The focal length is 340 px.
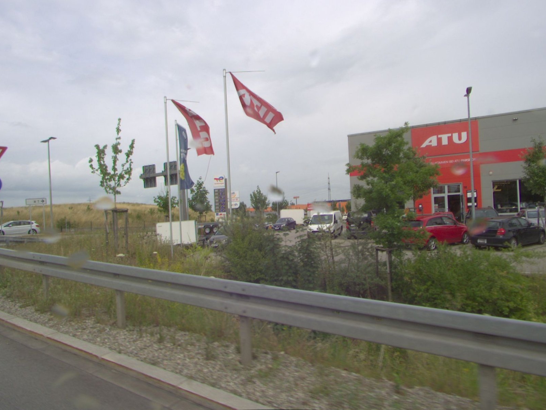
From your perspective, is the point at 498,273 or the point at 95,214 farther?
the point at 95,214

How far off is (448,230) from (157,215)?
59.0m

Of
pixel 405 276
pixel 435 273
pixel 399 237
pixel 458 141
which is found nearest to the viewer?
pixel 435 273

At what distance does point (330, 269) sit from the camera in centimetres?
1063

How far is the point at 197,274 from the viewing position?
11.7m

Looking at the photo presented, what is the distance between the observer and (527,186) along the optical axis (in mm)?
18463

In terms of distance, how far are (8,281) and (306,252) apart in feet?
19.7

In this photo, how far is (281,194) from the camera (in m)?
54.1

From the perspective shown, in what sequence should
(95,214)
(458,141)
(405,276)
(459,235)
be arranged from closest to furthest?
1. (405,276)
2. (459,235)
3. (458,141)
4. (95,214)

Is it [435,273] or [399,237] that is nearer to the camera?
[435,273]

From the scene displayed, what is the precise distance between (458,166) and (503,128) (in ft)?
14.8

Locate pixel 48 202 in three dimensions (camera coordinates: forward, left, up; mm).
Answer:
(28056, 18624, 230)

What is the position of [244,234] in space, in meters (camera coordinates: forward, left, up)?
(11.44, 0.99, -0.96)

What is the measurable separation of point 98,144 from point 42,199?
20.8 metres

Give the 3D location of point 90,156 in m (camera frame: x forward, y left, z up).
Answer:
(12.45, 6.71, 1.70)

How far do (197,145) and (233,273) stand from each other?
9372mm

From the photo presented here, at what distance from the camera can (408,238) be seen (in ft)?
31.8

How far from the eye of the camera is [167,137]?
16.6m

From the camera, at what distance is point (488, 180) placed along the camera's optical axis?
29204 mm

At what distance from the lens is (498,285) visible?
8097 mm

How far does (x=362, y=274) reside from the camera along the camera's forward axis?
991cm

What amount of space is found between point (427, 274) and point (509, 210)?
96.6 ft

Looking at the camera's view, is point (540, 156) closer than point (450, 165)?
Yes
